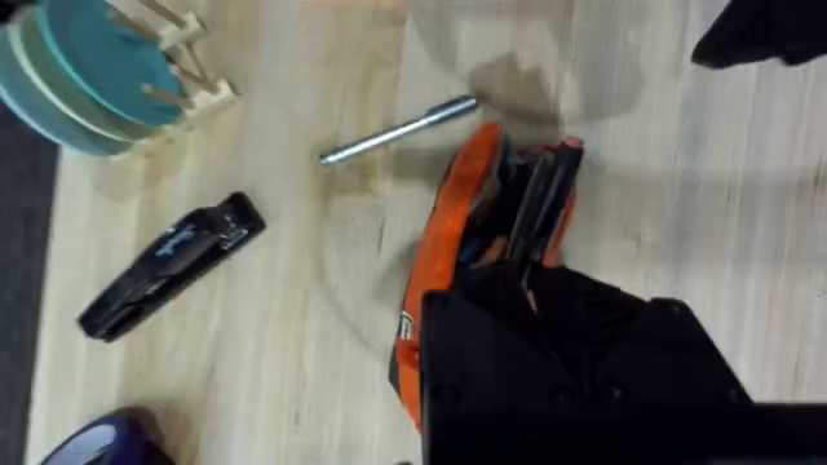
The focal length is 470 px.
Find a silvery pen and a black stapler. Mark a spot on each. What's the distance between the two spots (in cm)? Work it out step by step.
Silvery pen: at (397, 132), depth ≈ 39.8 cm
Black stapler: at (169, 264), depth ≈ 36.8 cm
Gap across the image ≈ 20.8 cm
Depth gap = 39.8 − 36.8 = 3.0 cm
Straight-line distance = √(gap across the image² + depth gap²) = √(20.8² + 3.0²) = 21.0 cm
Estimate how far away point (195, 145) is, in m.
0.43
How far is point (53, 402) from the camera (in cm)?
44.5
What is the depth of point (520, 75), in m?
0.39
